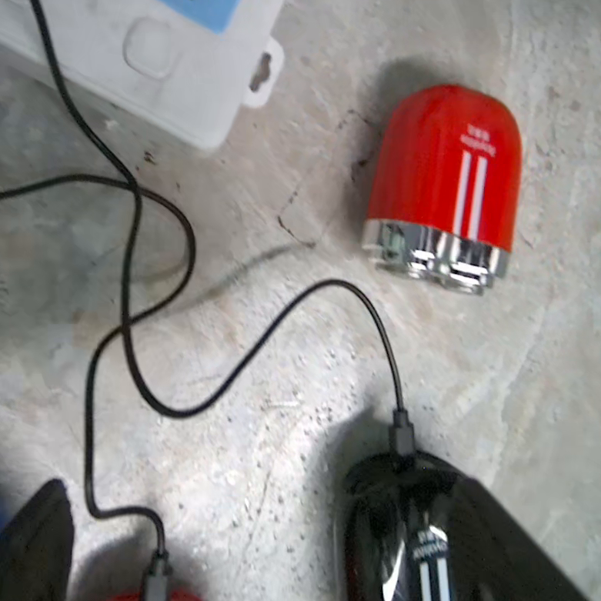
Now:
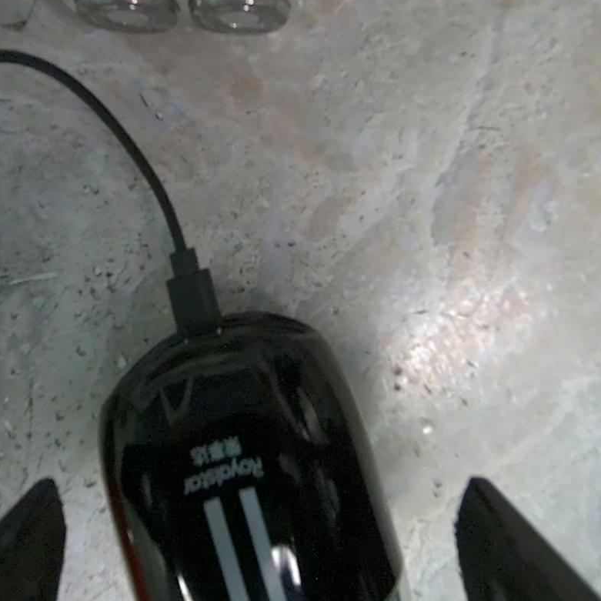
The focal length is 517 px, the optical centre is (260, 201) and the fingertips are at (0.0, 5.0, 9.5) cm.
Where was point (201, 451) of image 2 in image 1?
[423, 534]
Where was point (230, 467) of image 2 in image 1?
[435, 545]
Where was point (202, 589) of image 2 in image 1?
out of view
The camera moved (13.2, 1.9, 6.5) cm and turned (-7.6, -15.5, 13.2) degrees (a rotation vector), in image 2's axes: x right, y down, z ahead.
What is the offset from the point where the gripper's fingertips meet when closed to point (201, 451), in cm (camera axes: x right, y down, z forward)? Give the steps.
Match in image 1: (423, 534)
Lens distortion: small
Corrected for the turn = (423, 534) rotated by (7.6, 15.5, -13.2) degrees = (649, 421)
Shift in x = 649 - 201 = 448 px
Pixels from centre = 649 - 260 = 389 px
Depth = (focal length * move right - pixels from centre * move ahead) / shift = (517 * 13.2 - 389 * 6.5) / 448 = (6824.4 - 2528.5) / 448 = 4295.9 / 448 = 9.6 cm
Right of the camera ~ -1.1 cm
Down from the camera ~ 4.3 cm
Offset = (right, down, depth) - fingertips = (-1.1, 4.3, 9.6) - (0.0, 5.0, 9.5) = (-1.1, -0.7, 0.1) cm
Between the fingers? yes
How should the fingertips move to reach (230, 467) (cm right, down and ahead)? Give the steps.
Match in image 1: (435, 545)
Lens distortion: small
Corrected for the turn = (435, 545) rotated by (7.6, 15.5, -13.2) degrees = (666, 431)
Shift in x = 666 - 230 = 436 px
Pixels from centre = 666 - 260 = 406 px
Depth = (focal length * move right - pixels from centre * move ahead) / shift = (517 * 13.2 - 406 * 6.5) / 436 = (6824.4 - 2639) / 436 = 4185.4 / 436 = 9.6 cm
Right of the camera ~ -0.5 cm
Down from the camera ~ 4.6 cm
Offset = (right, down, depth) - fingertips = (-0.5, 4.6, 9.6) - (0.0, 5.0, 9.5) = (-0.5, -0.4, 0.1) cm
Between the fingers? yes
